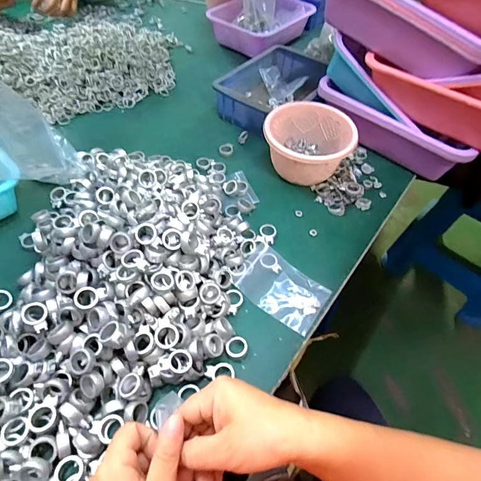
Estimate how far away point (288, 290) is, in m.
0.475
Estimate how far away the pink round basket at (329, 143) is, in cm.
61.5
